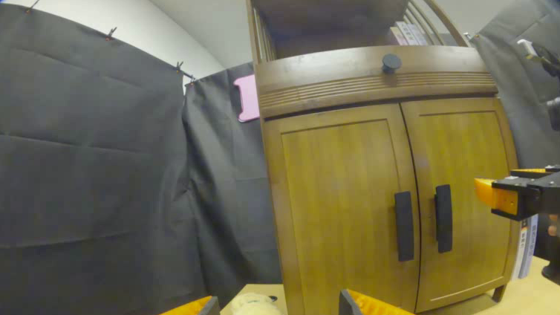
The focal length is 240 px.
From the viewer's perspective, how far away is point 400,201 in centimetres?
29.3

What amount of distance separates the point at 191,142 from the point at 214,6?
1.207 metres

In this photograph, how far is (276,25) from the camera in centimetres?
60.1

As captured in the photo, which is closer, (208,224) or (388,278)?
(388,278)

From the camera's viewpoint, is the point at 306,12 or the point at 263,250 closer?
the point at 306,12

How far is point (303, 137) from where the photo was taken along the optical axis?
0.348 metres

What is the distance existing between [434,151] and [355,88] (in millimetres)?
162

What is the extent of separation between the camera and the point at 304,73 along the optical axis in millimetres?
364

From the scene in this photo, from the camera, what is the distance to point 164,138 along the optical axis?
1008 millimetres

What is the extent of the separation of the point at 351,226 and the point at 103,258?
794 millimetres

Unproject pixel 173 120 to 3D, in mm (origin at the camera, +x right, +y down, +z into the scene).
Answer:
(-531, -218, 1097)

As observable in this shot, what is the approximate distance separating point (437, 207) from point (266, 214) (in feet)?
2.458

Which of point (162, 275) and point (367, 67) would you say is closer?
point (367, 67)

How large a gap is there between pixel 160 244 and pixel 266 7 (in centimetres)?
101.1

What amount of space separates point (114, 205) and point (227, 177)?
49.8 cm

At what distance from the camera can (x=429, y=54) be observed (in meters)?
0.318

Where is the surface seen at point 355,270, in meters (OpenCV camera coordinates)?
(0.114, 0.188, 0.302)

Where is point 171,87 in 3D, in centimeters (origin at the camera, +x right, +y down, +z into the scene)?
(-57.9, -44.4, 114.8)

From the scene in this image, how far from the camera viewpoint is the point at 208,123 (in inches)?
43.20

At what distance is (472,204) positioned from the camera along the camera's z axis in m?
0.275

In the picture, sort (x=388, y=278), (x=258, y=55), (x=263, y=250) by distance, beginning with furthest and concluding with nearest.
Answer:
(x=263, y=250) → (x=258, y=55) → (x=388, y=278)

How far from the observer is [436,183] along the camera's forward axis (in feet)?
0.971

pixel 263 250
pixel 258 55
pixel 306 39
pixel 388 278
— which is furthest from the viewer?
pixel 263 250
